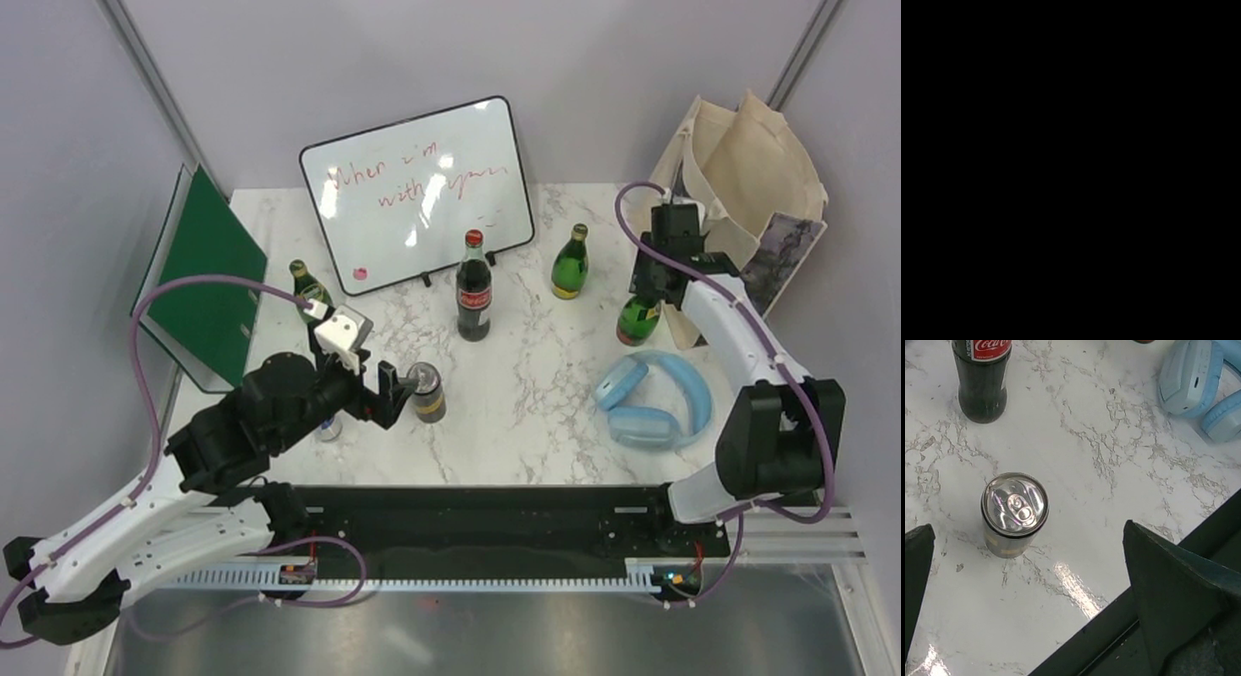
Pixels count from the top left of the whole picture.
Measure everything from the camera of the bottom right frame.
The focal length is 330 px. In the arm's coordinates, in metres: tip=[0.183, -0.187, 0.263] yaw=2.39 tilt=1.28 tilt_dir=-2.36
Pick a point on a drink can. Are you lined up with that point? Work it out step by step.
Drink can: pixel (1015, 514)
Spot straight below the gripper: (1003, 591)
Offset right in the picture ~ 0.003 m
Offset up in the picture ~ 0.045 m
Picture right, in the arm's axes = (cos(yaw), sin(yaw)) = (cos(2.39), sin(2.39)) = (-0.731, 0.683)
Picture up, in the arm's axes = (-sin(yaw), cos(yaw)) = (-0.683, -0.731)
Move = offset right * picture right + offset up * picture up = 0.003 * (-0.731, 0.683) + 0.045 * (-0.683, -0.731) = (-0.033, -0.031) m
Target = tip + move = (0.183, -0.187) + (-0.033, -0.031) = (0.150, -0.218) m
Distance to move = sqrt((-0.033)**2 + (-0.031)**2) = 0.045 m
Lined up (within 0.02 m)? 0.045 >= 0.02, so no
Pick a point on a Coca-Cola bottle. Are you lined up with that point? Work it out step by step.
Coca-Cola bottle: pixel (981, 350)
Spot straight below the gripper: (1003, 591)
Offset right in the picture ~ -0.033 m
Offset up in the picture ~ 0.214 m
Picture right, in the arm's axes = (cos(yaw), sin(yaw)) = (cos(2.39), sin(2.39)) = (-0.731, 0.683)
Picture up, in the arm's axes = (-sin(yaw), cos(yaw)) = (-0.683, -0.731)
Move = offset right * picture right + offset up * picture up = -0.033 * (-0.731, 0.683) + 0.214 * (-0.683, -0.731) = (-0.122, -0.179) m
Target = tip + move = (0.183, -0.187) + (-0.122, -0.179) = (0.061, -0.366) m
Distance to move = sqrt((-0.122)**2 + (-0.179)**2) = 0.217 m
Lined up (within 0.02 m)? 0.217 >= 0.02, so no
